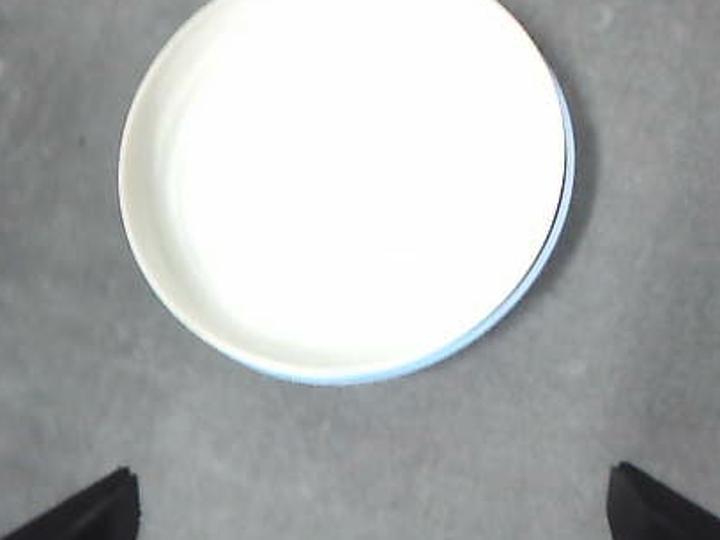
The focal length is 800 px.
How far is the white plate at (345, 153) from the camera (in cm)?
36.4
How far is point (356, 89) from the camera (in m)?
0.40
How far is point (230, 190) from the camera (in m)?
0.39
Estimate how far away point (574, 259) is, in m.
0.36
